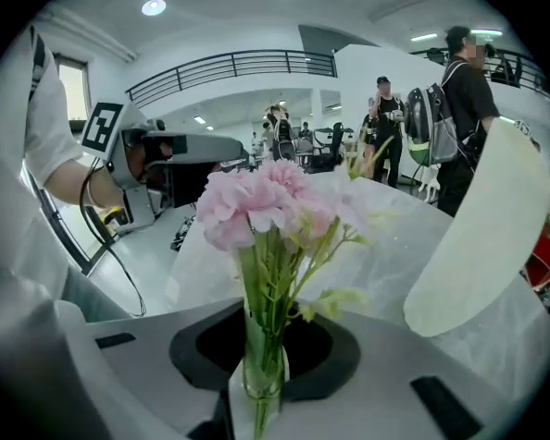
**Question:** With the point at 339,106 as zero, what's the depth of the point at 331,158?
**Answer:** -2.71 m.

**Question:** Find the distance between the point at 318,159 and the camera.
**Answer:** 3.50 m.

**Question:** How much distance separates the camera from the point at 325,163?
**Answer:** 3.22 m.

